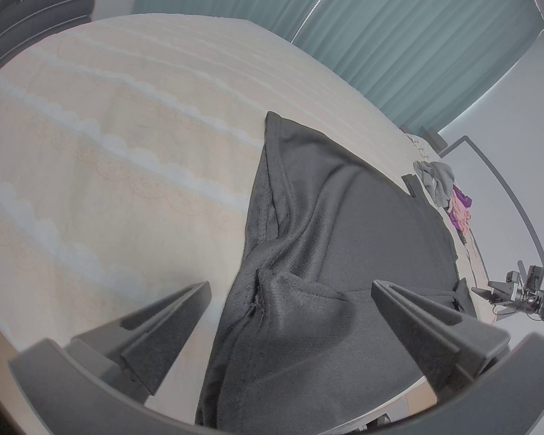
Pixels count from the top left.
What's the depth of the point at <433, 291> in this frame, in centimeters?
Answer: 19.9
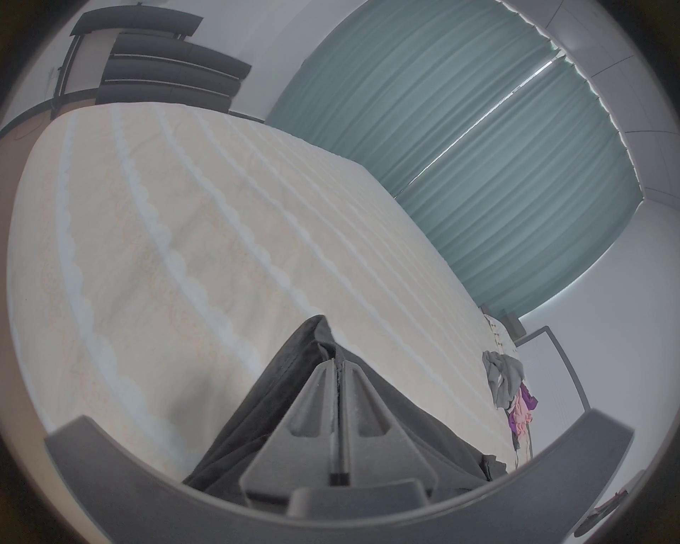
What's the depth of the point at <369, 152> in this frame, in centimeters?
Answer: 143.3
